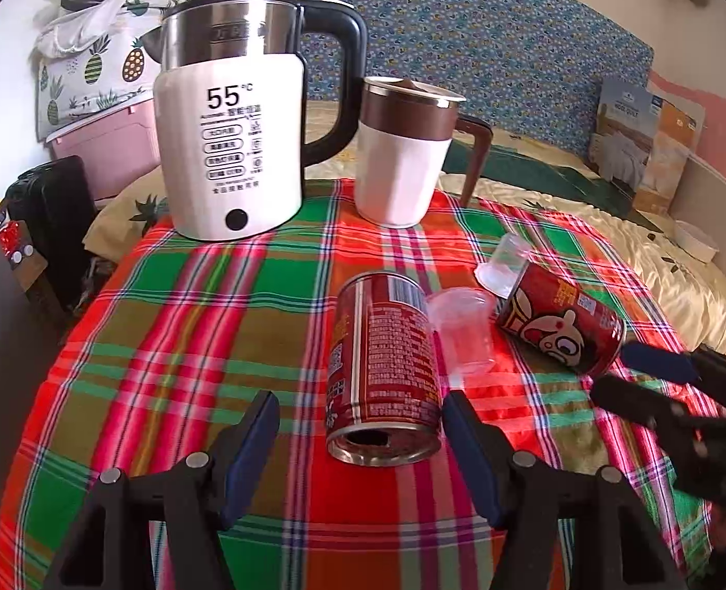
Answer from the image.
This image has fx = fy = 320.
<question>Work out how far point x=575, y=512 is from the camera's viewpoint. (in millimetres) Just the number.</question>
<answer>55</answer>
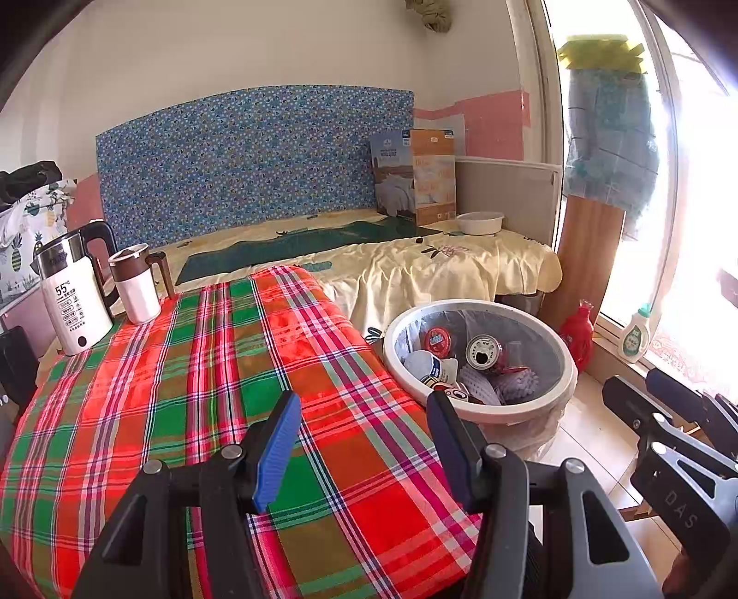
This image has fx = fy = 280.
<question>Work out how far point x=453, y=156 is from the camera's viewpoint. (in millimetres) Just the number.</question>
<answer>1268</answer>
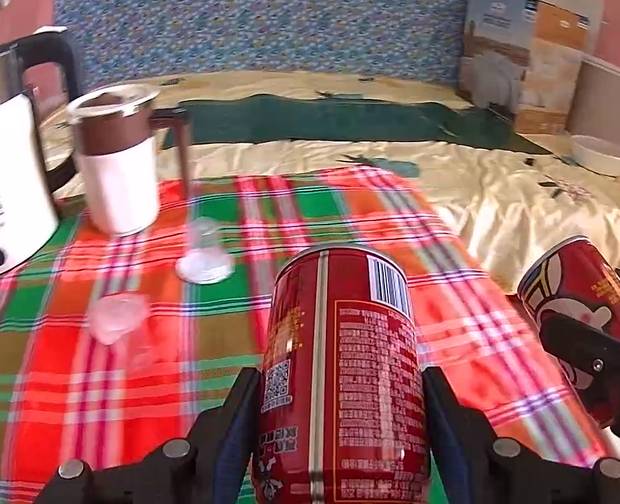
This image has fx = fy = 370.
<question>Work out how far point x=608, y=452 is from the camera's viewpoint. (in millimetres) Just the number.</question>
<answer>172</answer>
